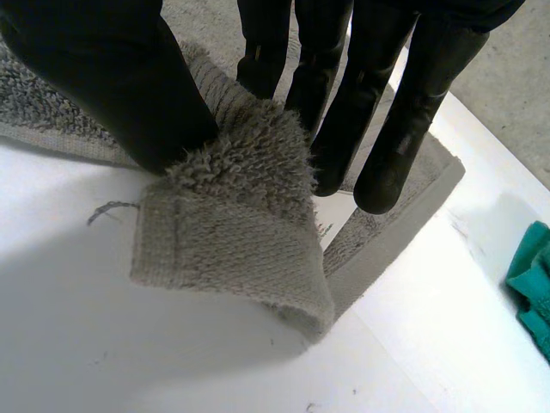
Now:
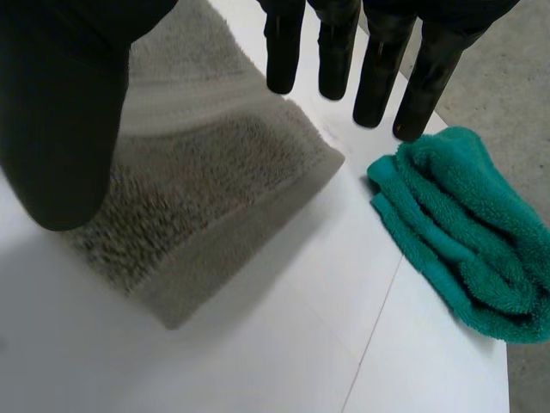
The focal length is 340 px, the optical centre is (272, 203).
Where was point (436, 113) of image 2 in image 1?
[533, 176]
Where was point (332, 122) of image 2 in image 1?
[457, 216]
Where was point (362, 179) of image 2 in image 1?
[501, 286]
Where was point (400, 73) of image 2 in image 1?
[491, 134]
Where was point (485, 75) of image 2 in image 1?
out of view
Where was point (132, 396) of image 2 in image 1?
out of view
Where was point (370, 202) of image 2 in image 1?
[517, 316]
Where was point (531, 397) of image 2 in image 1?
out of view
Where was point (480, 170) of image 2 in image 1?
out of view
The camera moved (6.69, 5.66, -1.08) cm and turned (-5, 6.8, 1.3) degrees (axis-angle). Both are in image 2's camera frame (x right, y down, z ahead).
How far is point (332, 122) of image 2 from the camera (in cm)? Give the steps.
Match in image 1: (457, 216)
Lens distortion: small
Corrected for the turn = (457, 216) rotated by (5, -6.8, -1.3) degrees = (408, 183)
Shift in x = 408 − 332 = 76 px
Pixels from centre = 408 − 272 = 136 px
Depth = (focal length × move right − pixels from centre × move ahead) ÷ shift = (340 × 6.69 − 136 × (-1.08)) ÷ 76 = (2274.6 − (-146.88)) ÷ 76 = 2421.48 ÷ 76 = 31.9 cm
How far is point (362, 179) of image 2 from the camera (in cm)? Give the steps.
Match in image 1: (501, 286)
Lens distortion: small
Corrected for the turn = (501, 286) rotated by (5, -6.8, -1.3) degrees = (445, 246)
Shift in x = 445 − 362 = 83 px
Pixels from centre = 445 − 272 = 173 px
Depth = (focal length × move right − pixels from centre × move ahead) ÷ shift = (340 × 6.69 − 173 × (-1.08)) ÷ 83 = (2274.6 − (-186.84)) ÷ 83 = 2461.44 ÷ 83 = 29.7 cm
